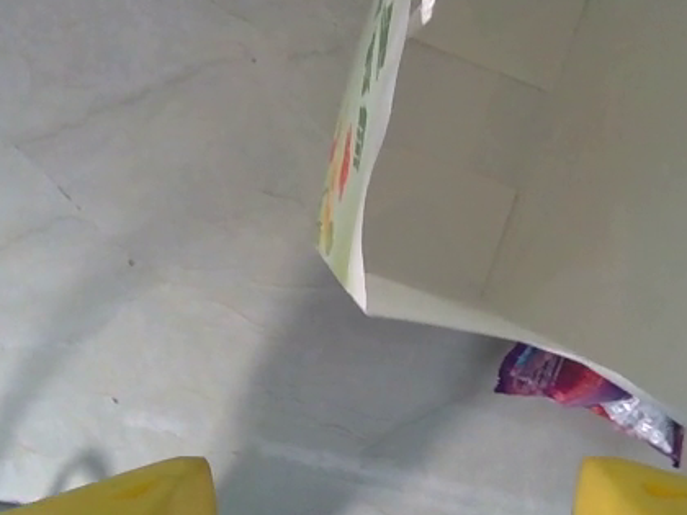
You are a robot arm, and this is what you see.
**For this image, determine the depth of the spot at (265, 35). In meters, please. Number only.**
0.375

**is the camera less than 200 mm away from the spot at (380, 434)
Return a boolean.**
false

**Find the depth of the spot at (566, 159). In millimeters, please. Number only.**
344

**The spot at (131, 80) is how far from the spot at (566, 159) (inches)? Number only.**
9.8

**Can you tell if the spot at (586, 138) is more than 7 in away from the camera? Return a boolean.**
true

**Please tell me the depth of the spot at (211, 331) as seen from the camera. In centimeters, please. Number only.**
38.7

